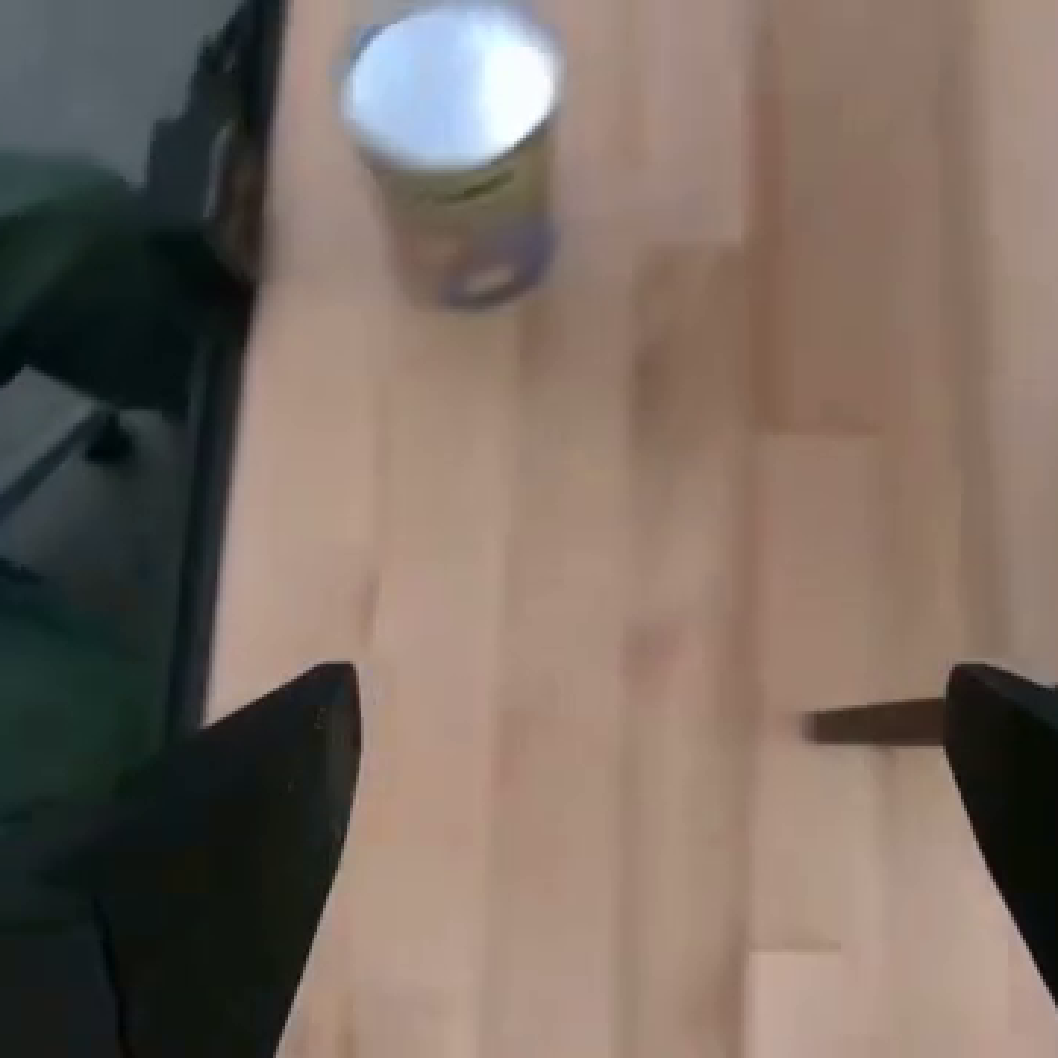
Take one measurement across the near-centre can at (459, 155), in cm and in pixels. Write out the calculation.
Actual size: about 6.0 cm
Endpoints: (357, 155), (551, 155)
Size in pixels = 551 - 357 = 194 px
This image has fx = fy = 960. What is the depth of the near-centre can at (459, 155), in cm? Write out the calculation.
Depth = focal length * actual size / size in pixels = 960 * 6.0 / 194 = 29.7 cm
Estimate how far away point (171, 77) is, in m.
1.288
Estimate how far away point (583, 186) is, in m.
0.387
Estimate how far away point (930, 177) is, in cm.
39.4
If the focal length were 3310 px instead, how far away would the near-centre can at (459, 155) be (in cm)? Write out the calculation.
Depth = focal length * actual size / size in pixels = 3310 * 6.0 / 194 = 102.4 cm
